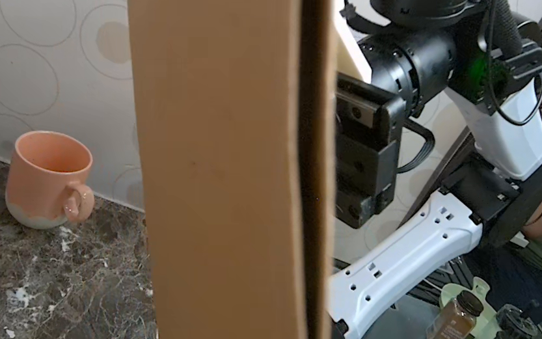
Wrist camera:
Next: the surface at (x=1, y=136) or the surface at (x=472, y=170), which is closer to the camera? surface at (x=472, y=170)
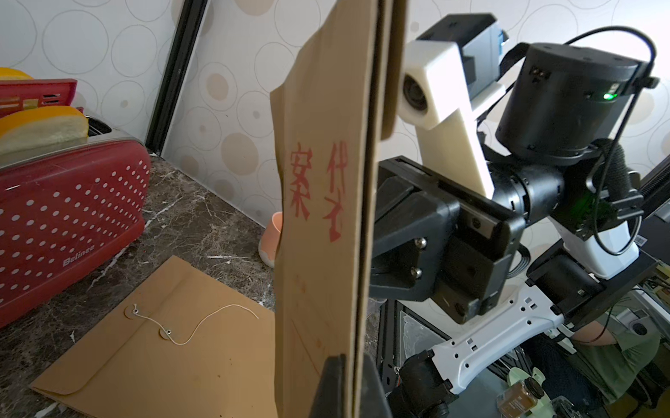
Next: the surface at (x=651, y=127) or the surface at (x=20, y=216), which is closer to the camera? surface at (x=20, y=216)
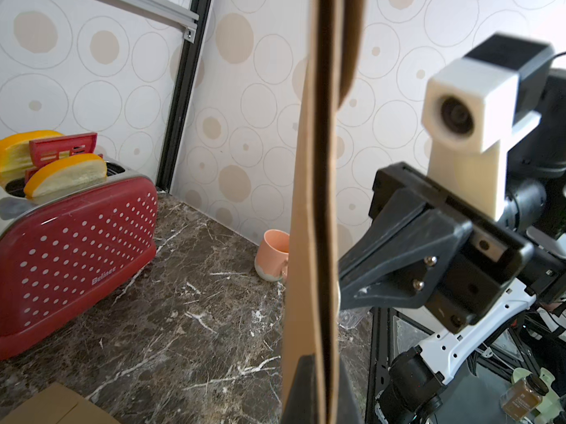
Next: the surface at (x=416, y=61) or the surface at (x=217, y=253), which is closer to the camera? surface at (x=416, y=61)
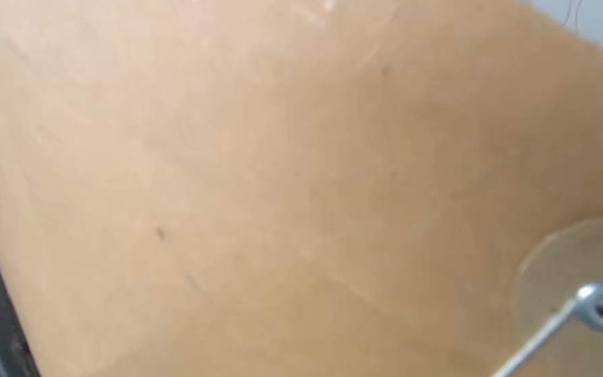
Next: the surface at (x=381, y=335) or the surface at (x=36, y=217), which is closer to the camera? surface at (x=381, y=335)
